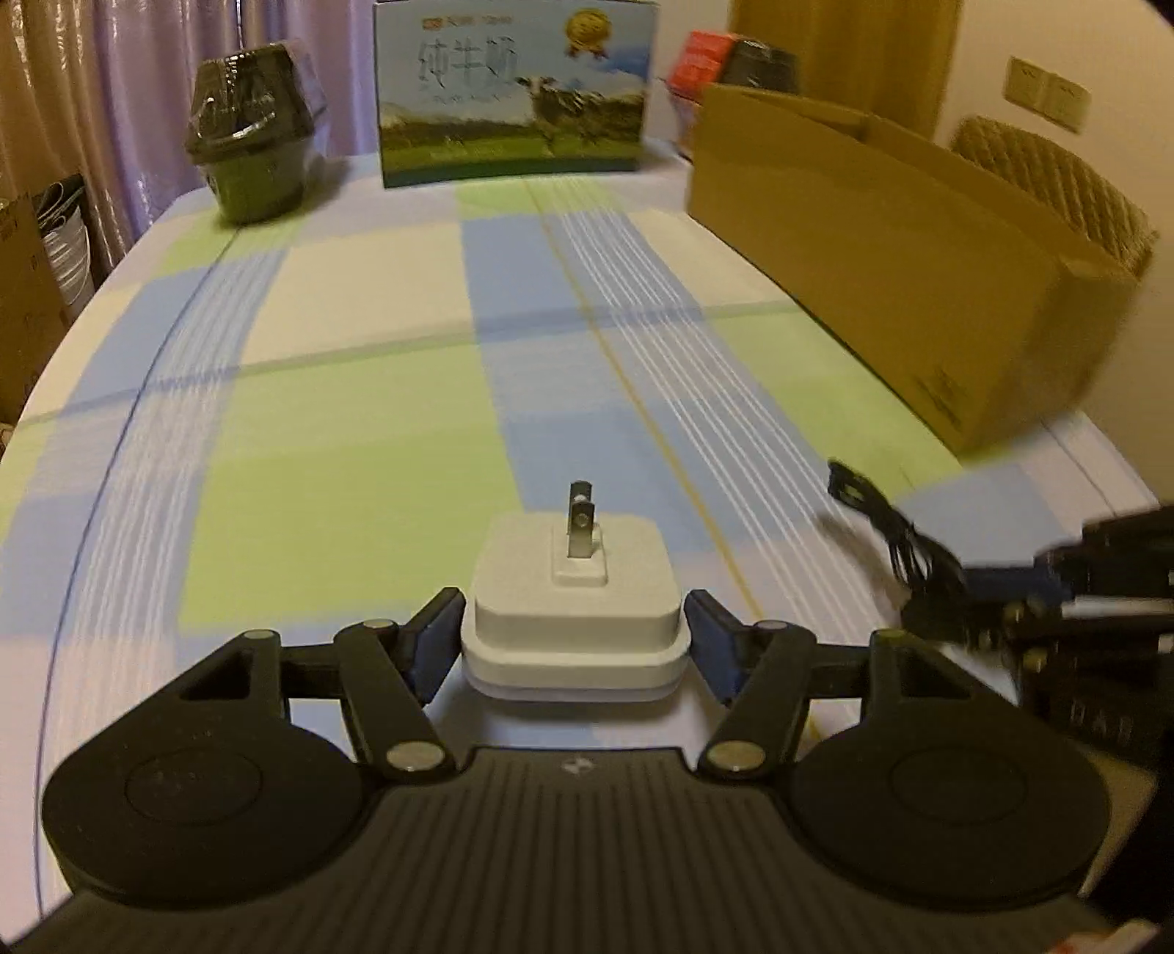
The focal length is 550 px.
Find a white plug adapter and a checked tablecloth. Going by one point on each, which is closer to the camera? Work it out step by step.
White plug adapter: at (577, 610), depth ≈ 12.7 cm
Checked tablecloth: at (353, 412), depth ≈ 25.5 cm
Comparison: 12.7 < 25.5
Closer: white plug adapter
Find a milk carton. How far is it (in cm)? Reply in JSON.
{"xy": [514, 92], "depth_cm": 43.8}
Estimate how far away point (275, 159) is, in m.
0.379
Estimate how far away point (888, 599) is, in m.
0.194
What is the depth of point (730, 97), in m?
0.346
